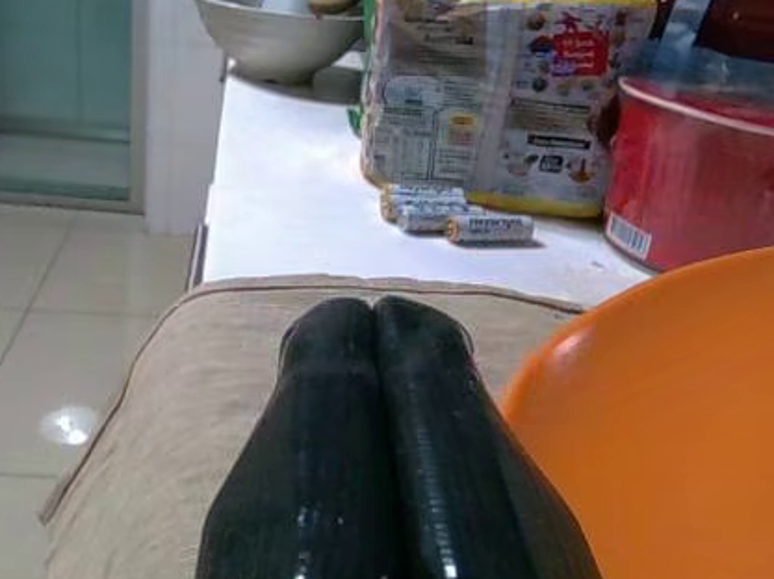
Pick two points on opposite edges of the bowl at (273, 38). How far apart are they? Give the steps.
Physical span ≈ 11.9 cm
Edges: (204, 20), (340, 56)
Span in the image = √((340 - 204)² + (56 - 20)²) = 141 px
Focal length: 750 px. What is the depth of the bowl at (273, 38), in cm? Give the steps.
Depth = focal length × physical span / span in the image = 750 × 11.9 / 141 = 63.3 cm
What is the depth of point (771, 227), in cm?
34.6
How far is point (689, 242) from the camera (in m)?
0.364
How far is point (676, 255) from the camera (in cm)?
37.0
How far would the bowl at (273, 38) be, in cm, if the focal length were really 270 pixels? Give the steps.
Depth = focal length × physical span / span in the image = 270 × 11.9 / 141 = 22.8 cm
